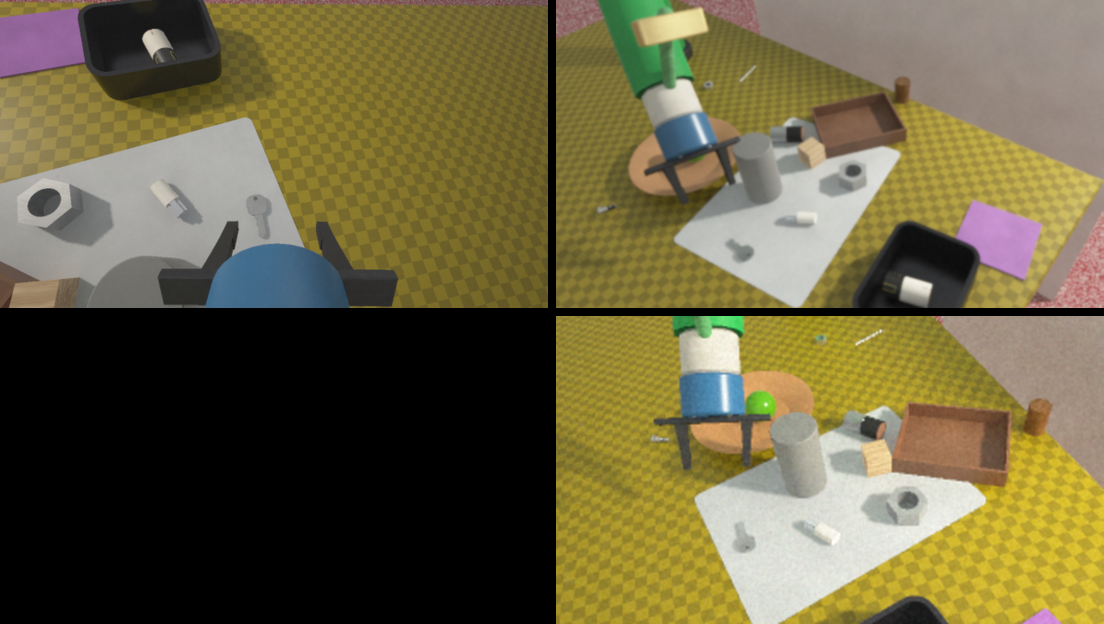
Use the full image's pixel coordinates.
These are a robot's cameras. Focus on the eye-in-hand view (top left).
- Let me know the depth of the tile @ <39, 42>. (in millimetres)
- 300 mm
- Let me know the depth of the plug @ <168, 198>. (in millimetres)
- 246 mm
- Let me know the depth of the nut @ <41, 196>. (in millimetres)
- 231 mm
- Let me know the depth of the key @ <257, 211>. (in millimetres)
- 262 mm
